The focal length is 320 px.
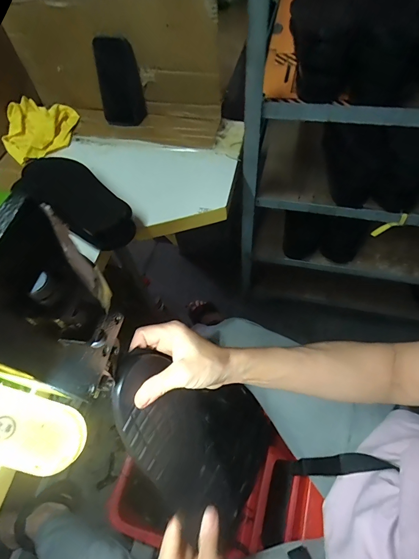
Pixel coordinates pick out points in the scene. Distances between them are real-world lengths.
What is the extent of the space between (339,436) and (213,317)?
0.615 meters

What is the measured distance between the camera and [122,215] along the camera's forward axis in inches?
21.48

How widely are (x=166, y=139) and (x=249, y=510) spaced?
36.45 inches

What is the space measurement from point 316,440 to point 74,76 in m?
0.903

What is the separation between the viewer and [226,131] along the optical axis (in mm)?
695

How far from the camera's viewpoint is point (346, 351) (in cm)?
39.4

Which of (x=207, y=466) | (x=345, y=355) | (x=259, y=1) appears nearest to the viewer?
(x=345, y=355)

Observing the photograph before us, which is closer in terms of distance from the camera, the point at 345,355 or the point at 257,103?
the point at 345,355

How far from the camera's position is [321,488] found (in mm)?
522

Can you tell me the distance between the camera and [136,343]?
0.352 m

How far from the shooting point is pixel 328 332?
3.705ft

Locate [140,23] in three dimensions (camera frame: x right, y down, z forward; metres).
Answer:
(-0.136, -0.502, 0.630)

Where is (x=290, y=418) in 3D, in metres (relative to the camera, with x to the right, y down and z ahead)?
(0.145, 0.249, 0.575)

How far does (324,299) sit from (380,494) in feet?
2.387

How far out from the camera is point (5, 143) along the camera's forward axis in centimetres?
70.8

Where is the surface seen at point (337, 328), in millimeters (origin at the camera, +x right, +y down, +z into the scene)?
(449, 172, 1121)

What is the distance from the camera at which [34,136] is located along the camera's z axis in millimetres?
712

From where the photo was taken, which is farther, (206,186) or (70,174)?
(206,186)

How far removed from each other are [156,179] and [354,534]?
0.724m

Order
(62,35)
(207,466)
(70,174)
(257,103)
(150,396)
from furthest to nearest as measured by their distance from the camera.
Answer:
(207,466)
(62,35)
(70,174)
(257,103)
(150,396)

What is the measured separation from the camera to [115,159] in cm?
74.0

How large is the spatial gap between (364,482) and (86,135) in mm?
838
